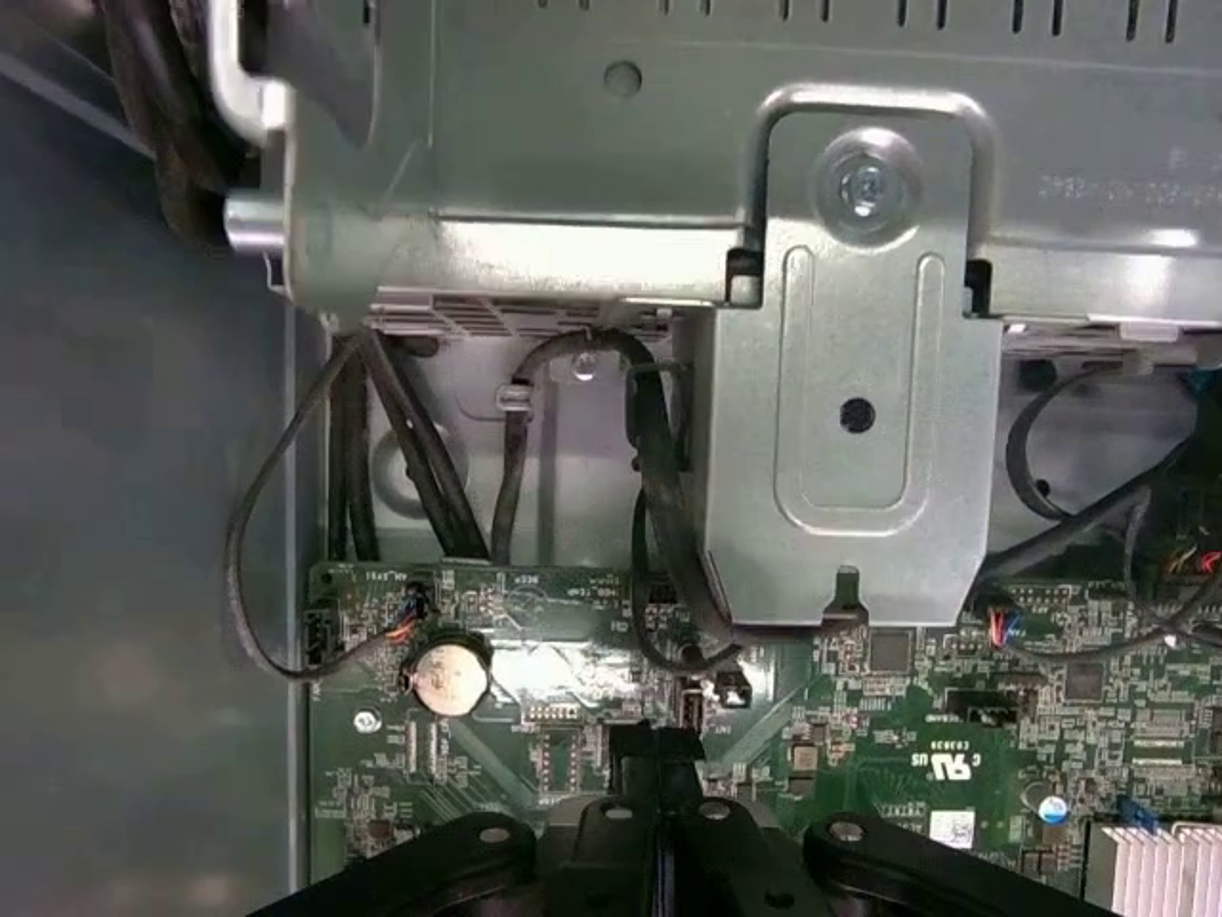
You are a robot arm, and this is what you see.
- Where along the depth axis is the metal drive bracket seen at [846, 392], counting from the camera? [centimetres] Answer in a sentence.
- In this image, the depth of the metal drive bracket seen at [846, 392] is roughly 12.6 cm.
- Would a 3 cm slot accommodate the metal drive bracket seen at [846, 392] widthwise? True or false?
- false
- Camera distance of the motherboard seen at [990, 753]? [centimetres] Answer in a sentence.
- Measured from the camera, the motherboard seen at [990, 753] is 22.2 cm away.
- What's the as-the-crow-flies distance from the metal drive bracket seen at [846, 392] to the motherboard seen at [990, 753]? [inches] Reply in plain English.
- Straight-line distance, the metal drive bracket seen at [846, 392] to the motherboard seen at [990, 753]: 6.1 in.
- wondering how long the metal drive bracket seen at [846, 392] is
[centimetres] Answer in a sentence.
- Lengthwise, the metal drive bracket seen at [846, 392] comes in at around 7.8 cm.
